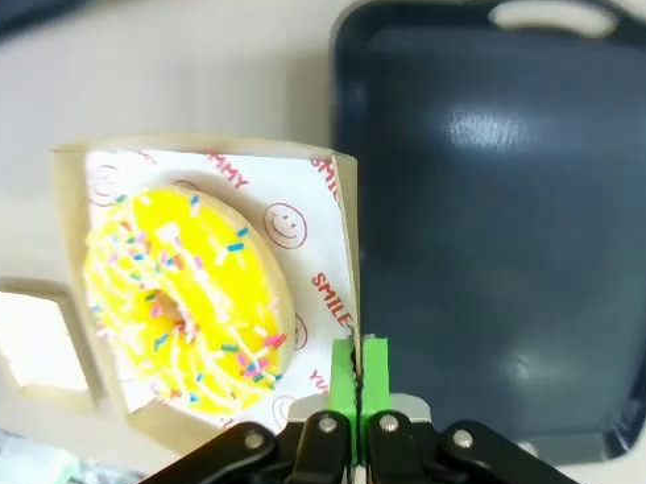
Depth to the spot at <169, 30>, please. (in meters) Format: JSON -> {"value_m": 0.311}
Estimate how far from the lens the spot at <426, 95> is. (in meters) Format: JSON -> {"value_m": 0.300}
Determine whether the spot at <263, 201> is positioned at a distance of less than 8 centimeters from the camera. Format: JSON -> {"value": false}
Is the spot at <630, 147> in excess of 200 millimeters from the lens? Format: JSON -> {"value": true}
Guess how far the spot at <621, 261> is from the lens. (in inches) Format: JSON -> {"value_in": 12.5}
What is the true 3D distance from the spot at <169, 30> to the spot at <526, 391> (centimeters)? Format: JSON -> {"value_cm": 40.8}
